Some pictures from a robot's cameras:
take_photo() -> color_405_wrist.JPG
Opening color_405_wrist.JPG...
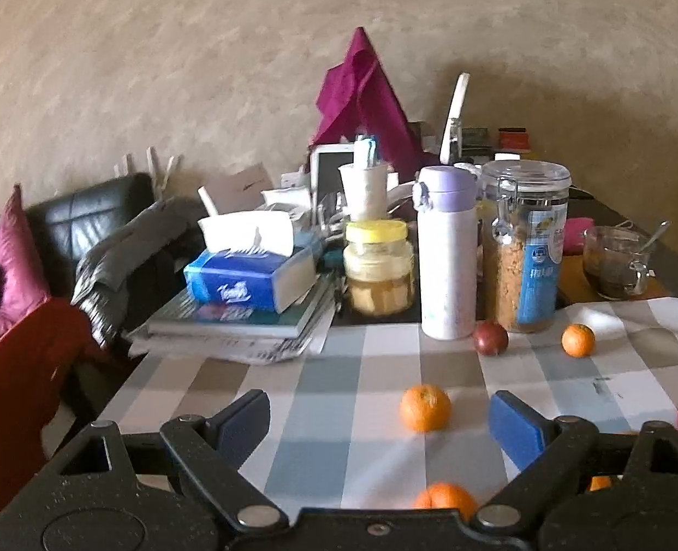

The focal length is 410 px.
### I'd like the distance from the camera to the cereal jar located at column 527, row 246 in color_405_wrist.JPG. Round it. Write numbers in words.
Sixteen inches

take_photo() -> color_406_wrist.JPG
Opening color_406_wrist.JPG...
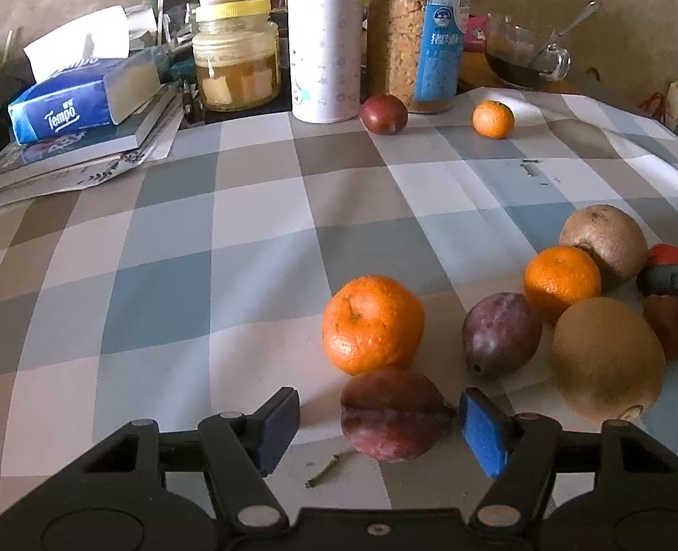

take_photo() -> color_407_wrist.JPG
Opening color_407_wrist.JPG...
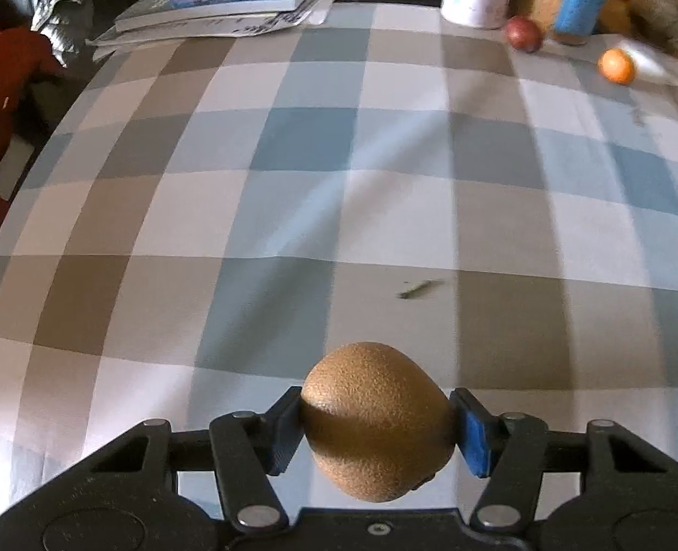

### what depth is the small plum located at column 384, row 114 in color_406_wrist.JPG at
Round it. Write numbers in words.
Twelve inches

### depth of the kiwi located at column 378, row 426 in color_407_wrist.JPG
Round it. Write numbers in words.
Five inches

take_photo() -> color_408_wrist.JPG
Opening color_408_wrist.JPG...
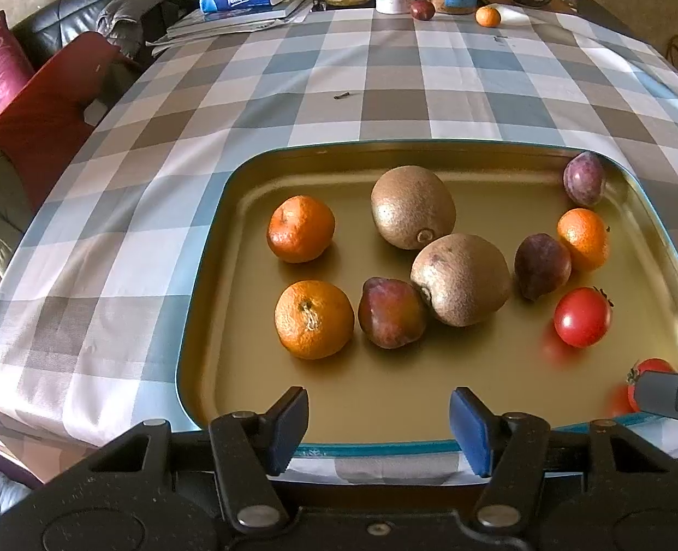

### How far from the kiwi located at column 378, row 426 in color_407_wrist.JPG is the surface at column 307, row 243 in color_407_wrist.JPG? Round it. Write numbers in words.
Five inches

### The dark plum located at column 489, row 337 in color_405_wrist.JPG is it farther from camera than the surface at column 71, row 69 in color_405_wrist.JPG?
Nope

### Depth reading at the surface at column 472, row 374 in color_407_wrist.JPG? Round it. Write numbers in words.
Seven inches

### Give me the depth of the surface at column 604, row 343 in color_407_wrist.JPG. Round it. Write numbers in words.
Seven inches

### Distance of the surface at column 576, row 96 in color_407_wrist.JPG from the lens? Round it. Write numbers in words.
Eleven inches

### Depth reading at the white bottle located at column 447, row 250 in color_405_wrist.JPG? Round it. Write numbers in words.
Sixteen inches

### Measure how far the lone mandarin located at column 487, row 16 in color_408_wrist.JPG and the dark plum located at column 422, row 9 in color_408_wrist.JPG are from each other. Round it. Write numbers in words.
Four inches

